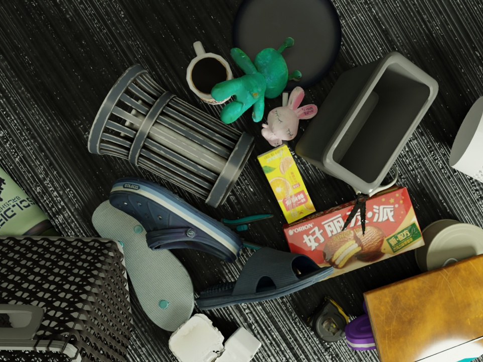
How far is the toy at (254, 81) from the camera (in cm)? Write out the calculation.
Endpoints: (292, 38), (223, 122)
Actual size ≈ 18.2 cm
Apparent size = √((292 − 223)² + (122 − 38)²) = 109 px
Focal length ≈ 460 px
Depth = focal length × actual size / apparent size = 460 × 18.2 / 109 = 76.8 cm
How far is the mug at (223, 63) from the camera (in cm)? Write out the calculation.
Endpoints: (200, 41), (201, 99)
Actual size ≈ 10.1 cm
Apparent size = √((201 − 200)² + (99 − 41)²) = 58 px
Depth = focal length × actual size / apparent size = 460 × 10.1 / 58 = 80.1 cm
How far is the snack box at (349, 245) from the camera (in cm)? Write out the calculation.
Endpoints: (290, 251), (413, 209)
Actual size ≈ 23.9 cm
Apparent size = √((413 − 290)² + (251 − 209)²) = 130 px
Depth = focal length × actual size / apparent size = 460 × 23.9 / 130 = 84.6 cm
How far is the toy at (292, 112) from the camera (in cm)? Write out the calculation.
Endpoints: (270, 145), (313, 104)
Actual size ≈ 10.6 cm
Apparent size = √((313 − 270)² + (145 − 104)²) = 59 px
Depth = focal length × actual size / apparent size = 460 × 10.6 / 59 = 82.6 cm
